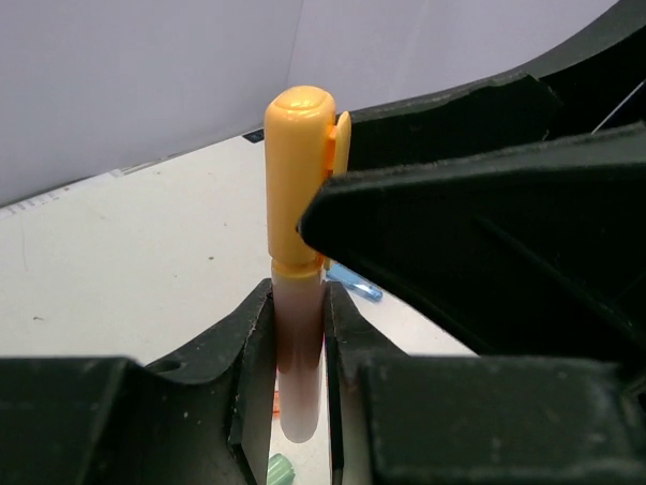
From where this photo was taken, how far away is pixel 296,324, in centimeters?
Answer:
12.1 centimeters
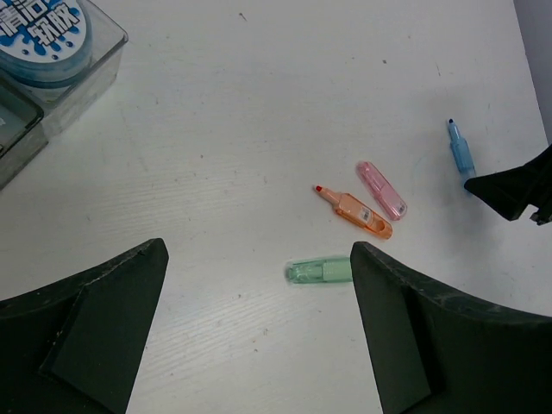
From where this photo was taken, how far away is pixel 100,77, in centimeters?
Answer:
25.0 centimeters
